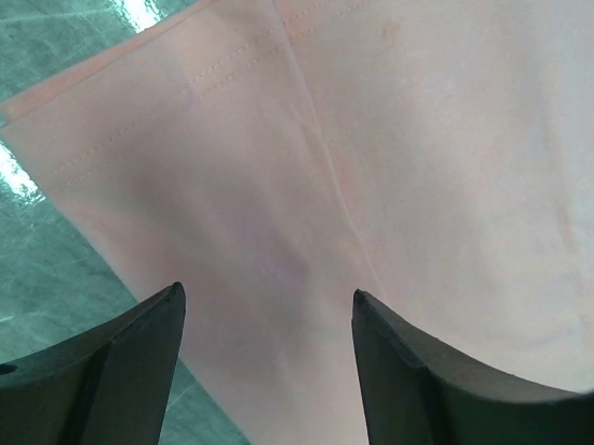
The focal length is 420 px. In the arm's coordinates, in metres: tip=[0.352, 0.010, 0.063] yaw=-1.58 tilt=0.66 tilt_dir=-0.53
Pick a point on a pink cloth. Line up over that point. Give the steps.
Pink cloth: at (287, 148)
Going straight down, the gripper lands at: (232, 252)
Error right in the image ≈ 0.026 m
Error up in the image ≈ 0.047 m
Image right, in the arm's axes = (cos(yaw), sin(yaw)) = (cos(-1.58), sin(-1.58)) = (-0.009, -1.000)
Image up, in the arm's axes = (-sin(yaw), cos(yaw)) = (1.000, -0.009)
Move = error right × image right + error up × image up = 0.026 × (-0.009, -1.000) + 0.047 × (1.000, -0.009) = (0.047, -0.026) m
Goal = tip + move = (0.352, 0.010) + (0.047, -0.026) = (0.399, -0.016) m
Distance to move = √(0.047² + (-0.026)²) = 0.054 m
Lined up to begin with (within 0.02 m)? 0.054 ≥ 0.02, so no
